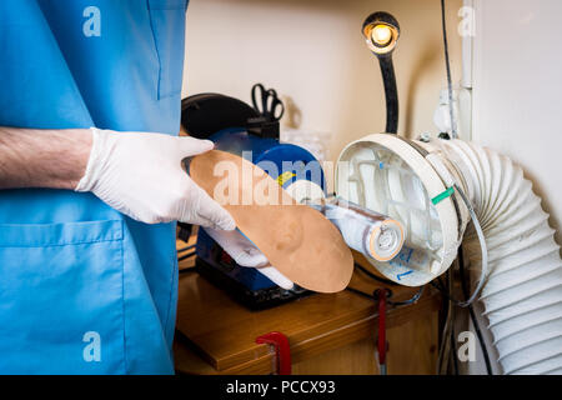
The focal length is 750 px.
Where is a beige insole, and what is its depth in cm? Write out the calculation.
Location: (276, 221)
Endpoints: (199, 155), (347, 283)
Apparent span = sqrt((347 - 199)^2 + (283 - 155)^2) = 196 px
Real span: about 23.3 cm
Depth = focal length * real span / apparent span = 750 * 23.3 / 196 = 89.2 cm
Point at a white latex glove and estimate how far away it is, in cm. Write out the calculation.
Location: (150, 179)
Endpoints: (90, 153), (235, 224)
Apparent span = sqrt((235 - 90)^2 + (224 - 153)^2) = 161 px
Real span: about 17.6 cm
Depth = focal length * real span / apparent span = 750 * 17.6 / 161 = 82.0 cm
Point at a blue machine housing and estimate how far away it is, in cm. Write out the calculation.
Location: (256, 155)
Endpoints: (229, 276), (274, 139)
Apparent span = sqrt((274 - 229)^2 + (276 - 139)^2) = 144 px
Real span: about 20.1 cm
Depth = focal length * real span / apparent span = 750 * 20.1 / 144 = 104.7 cm
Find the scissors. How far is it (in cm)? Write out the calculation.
Location: (267, 103)
Endpoints: (254, 85), (280, 118)
Apparent span = sqrt((280 - 254)^2 + (118 - 85)^2) = 42 px
Real span: about 8.0 cm
Depth = focal length * real span / apparent span = 750 * 8.0 / 42 = 142.9 cm
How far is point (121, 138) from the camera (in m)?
0.816
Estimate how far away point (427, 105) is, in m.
1.213
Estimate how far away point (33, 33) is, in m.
0.791
